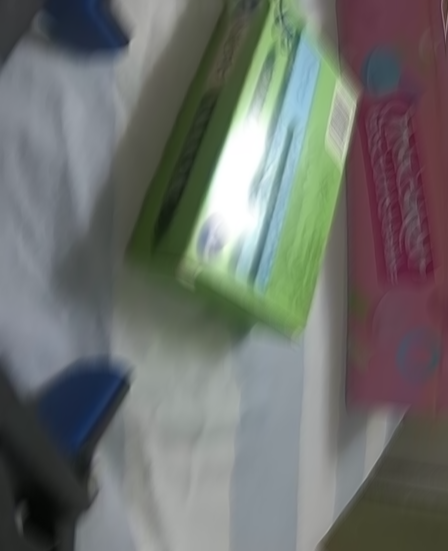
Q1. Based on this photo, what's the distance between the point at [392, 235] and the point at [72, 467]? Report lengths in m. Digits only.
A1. 0.240

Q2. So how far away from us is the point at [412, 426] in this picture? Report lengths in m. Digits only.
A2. 0.604

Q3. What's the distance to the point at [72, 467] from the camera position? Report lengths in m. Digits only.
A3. 0.084

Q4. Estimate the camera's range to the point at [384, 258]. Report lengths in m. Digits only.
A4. 0.284

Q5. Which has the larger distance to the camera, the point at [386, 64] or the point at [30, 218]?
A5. point at [386, 64]

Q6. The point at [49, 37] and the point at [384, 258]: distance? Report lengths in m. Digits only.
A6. 0.226

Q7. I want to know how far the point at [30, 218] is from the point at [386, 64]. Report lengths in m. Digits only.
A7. 0.231

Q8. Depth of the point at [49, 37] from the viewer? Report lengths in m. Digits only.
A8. 0.121

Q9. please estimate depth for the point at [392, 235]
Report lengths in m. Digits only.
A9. 0.279

